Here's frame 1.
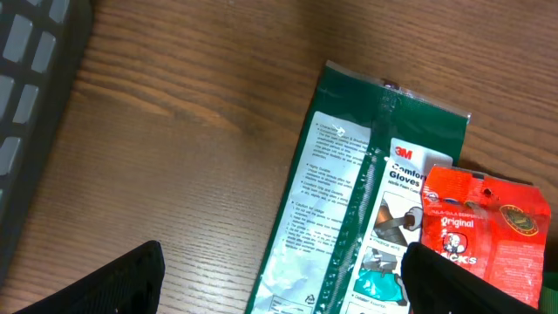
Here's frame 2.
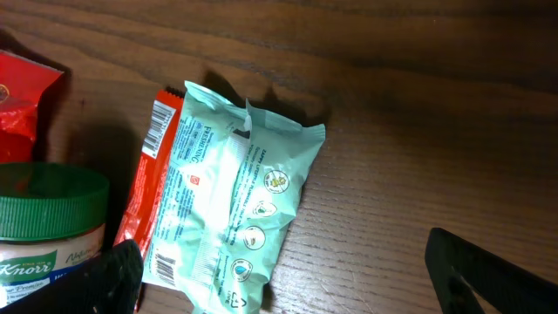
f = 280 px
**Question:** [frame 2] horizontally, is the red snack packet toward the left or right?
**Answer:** Left.

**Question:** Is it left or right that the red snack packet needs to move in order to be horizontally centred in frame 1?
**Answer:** Left.

